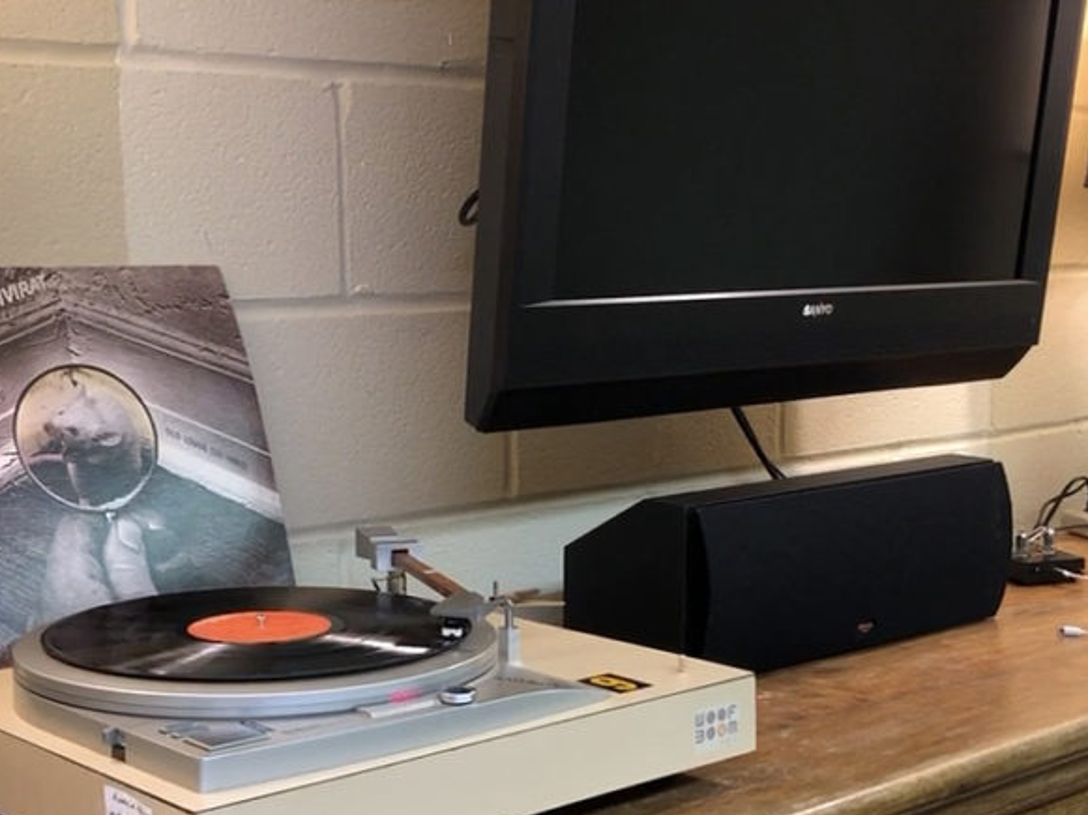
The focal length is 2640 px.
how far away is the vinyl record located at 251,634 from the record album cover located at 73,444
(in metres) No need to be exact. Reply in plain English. Straight-line distance, the record album cover located at 73,444 to the vinyl record located at 251,634: 0.3 m.
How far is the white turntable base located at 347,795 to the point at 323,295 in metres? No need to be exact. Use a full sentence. The distance separating the white turntable base located at 347,795 and the point at 323,295 is roughly 0.7 m.
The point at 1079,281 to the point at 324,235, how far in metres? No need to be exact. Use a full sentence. Taking depth into account, the point at 1079,281 and the point at 324,235 are 1.1 m apart.
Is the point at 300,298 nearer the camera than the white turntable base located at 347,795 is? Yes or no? No
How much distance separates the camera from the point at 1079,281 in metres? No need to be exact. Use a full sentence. The estimated depth of the point at 1079,281 from the camera is 3.1 m.
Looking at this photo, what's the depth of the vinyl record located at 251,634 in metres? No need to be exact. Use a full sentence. From the lens, the vinyl record located at 251,634 is about 1.8 m away.
